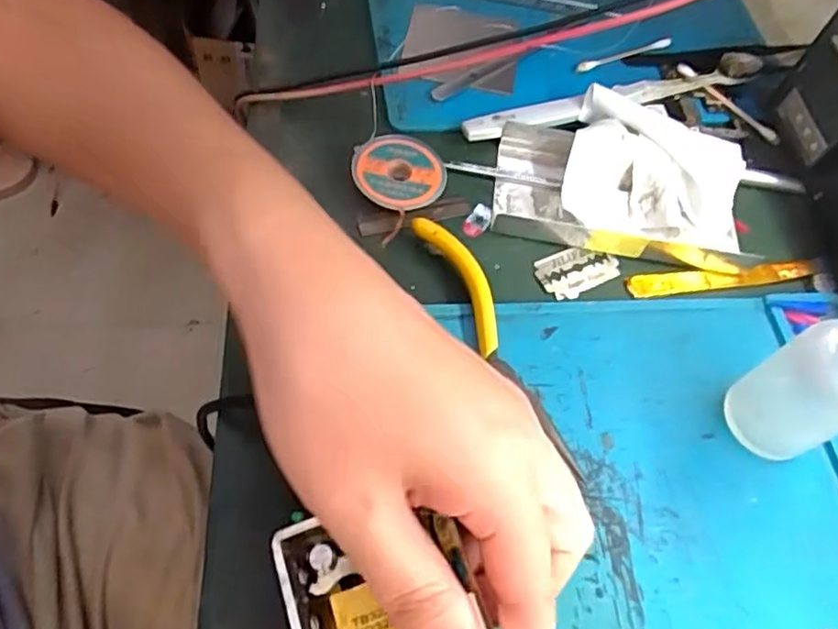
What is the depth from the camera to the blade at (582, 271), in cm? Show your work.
Edge pixels: (542, 289), (616, 257)
True size across the line of sight ≈ 3.8 cm
Size in pixels = √((616 - 542)² + (289 - 257)²) = 81 px
Focal length ≈ 650 px
Distance = focal length × true size / size in pixels = 650 × 3.8 / 81 = 30.5 cm
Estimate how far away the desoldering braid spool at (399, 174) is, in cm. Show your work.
Edge pixels: (351, 173), (446, 173)
True size across the line of sight ≈ 4.7 cm
Size in pixels = 446 - 351 = 95 px
Distance = focal length × true size / size in pixels = 650 × 4.7 / 95 = 32.2 cm
